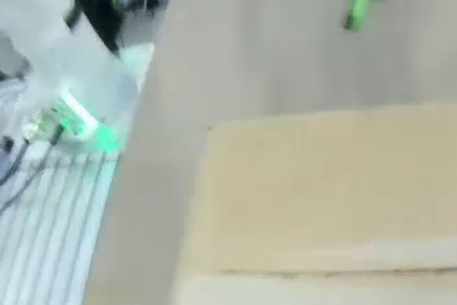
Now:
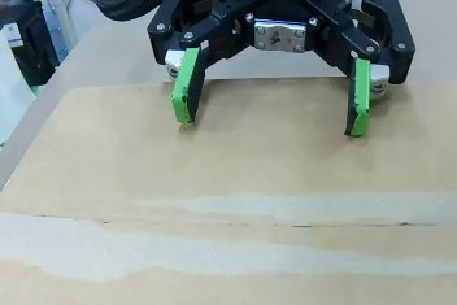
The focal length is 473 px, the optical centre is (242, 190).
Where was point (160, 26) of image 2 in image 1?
moved
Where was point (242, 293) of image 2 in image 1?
out of view
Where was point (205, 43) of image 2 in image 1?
moved
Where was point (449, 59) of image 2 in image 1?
out of view
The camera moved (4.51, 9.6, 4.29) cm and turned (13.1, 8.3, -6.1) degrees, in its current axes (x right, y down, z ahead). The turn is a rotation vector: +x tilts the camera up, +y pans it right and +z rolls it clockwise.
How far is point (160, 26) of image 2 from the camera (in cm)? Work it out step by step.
Same point in image 1: it moved, so can't triangulate
Estimated depth ≈ 29.1 cm
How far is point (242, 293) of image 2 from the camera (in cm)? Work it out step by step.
Same point in image 1: out of view, so can't triangulate
Estimated depth ≈ 16.4 cm
